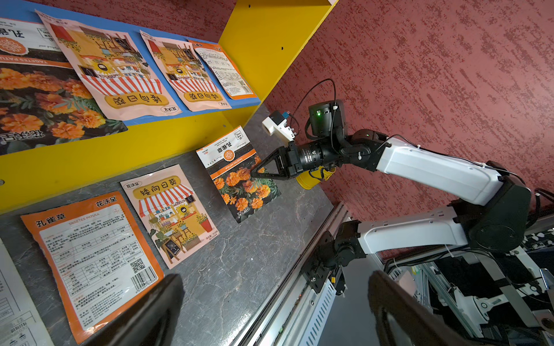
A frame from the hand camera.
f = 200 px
Is the tool tip left of the orange-edged bag at (87, 234)?
[1] Yes
[2] No
[2]
After going 7 cm forward, am I still short of the orange-edged bag at (87, 234)?
[1] Yes
[2] No
[1]
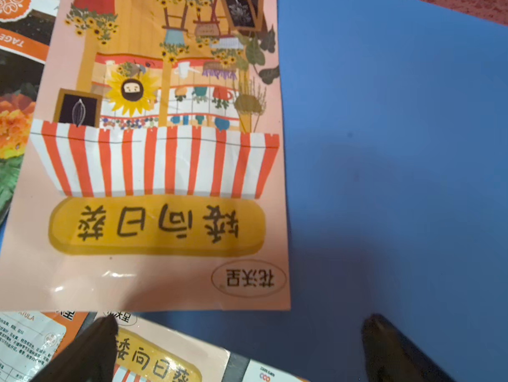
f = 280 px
Is the tool tip left of the blue board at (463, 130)?
[1] Yes
[2] No
[1]
After going 5.1 cm forward, am I still short of the blue board?
[1] Yes
[2] No
[1]
